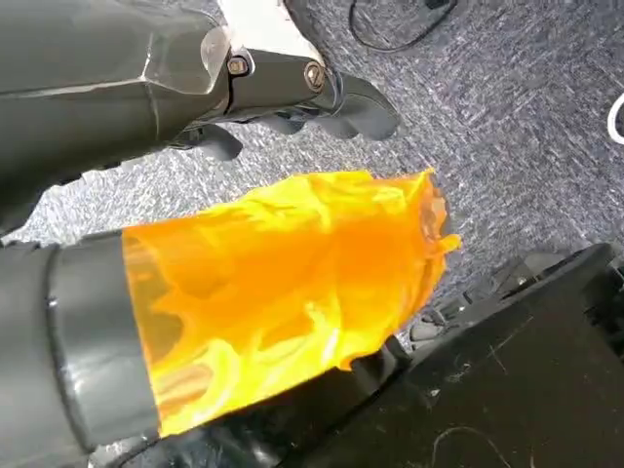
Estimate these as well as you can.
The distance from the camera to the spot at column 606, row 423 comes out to 4.7 in.
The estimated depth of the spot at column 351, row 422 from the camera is 3.6 in.
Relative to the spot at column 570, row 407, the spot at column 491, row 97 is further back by 16.9 in.
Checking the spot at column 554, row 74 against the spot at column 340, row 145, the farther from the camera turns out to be the spot at column 340, row 145.
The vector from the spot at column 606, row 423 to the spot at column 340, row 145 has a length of 22.1 in.
